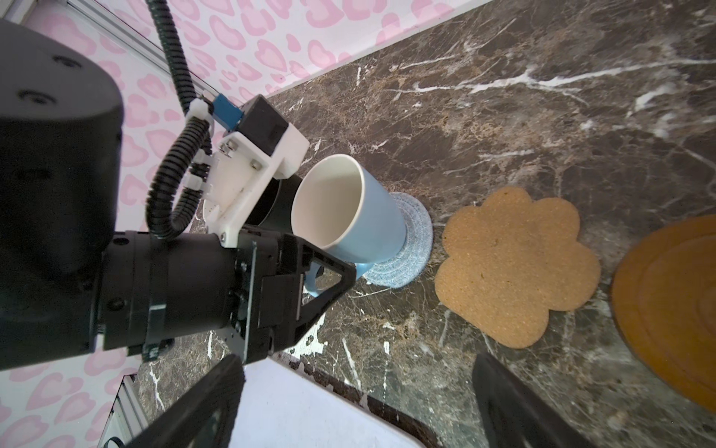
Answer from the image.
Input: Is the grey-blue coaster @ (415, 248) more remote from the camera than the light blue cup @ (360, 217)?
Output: Yes
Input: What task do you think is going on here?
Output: Moving a cup onto or off a coaster.
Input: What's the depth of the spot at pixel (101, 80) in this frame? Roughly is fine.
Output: 9 centimeters
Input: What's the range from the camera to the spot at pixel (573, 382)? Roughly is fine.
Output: 17 centimeters
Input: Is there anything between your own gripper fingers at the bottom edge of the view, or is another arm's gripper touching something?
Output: My own fingers look empty, while the other arm's gripper is at the handle of the light blue cup.
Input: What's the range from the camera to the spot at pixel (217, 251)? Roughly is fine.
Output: 15 centimeters
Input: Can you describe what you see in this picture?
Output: A black robot arm reaches toward a light blue cup on a dark marbled surface with several coasters, next to a pink heart-patterned covering.
